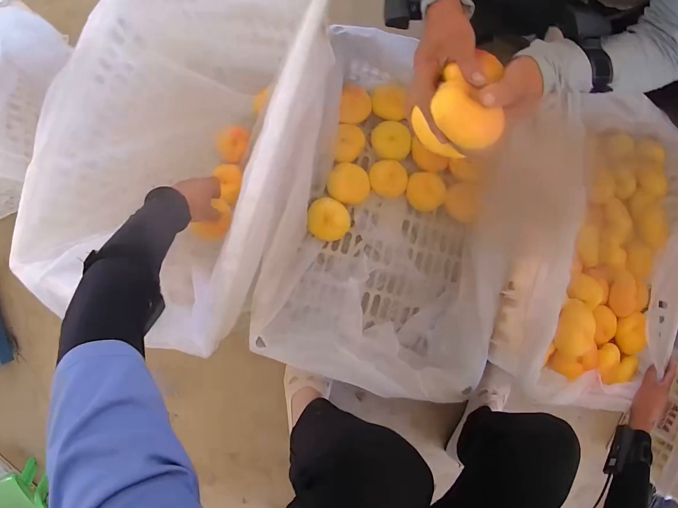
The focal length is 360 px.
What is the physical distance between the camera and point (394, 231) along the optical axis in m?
0.653

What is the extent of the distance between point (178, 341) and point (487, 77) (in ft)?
1.373

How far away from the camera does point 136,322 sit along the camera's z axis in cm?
26.9

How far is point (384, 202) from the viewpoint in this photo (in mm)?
641

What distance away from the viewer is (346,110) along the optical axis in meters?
0.616

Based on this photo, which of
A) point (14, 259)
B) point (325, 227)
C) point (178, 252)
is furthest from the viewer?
point (325, 227)

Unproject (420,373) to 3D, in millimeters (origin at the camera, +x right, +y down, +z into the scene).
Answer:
(126, 177, 510)

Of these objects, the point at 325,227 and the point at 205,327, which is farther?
the point at 325,227

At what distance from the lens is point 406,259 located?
0.656 metres

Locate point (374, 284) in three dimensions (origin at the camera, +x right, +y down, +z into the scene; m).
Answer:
(0.066, 0.055, 0.651)

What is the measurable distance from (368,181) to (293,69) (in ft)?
0.924

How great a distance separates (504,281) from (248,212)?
1.344 feet

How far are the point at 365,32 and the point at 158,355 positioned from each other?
720 mm

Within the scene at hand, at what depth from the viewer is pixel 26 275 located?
349mm

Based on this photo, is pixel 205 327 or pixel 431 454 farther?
pixel 431 454

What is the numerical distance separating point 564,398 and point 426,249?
365mm

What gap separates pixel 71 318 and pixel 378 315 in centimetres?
51.5

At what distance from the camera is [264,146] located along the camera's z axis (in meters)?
0.370

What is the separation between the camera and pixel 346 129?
62.0 centimetres

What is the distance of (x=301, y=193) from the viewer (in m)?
0.529

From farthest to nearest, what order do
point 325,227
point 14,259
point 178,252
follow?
point 325,227 → point 178,252 → point 14,259

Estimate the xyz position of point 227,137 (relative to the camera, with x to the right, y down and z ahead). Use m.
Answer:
(-0.199, -0.215, 0.611)
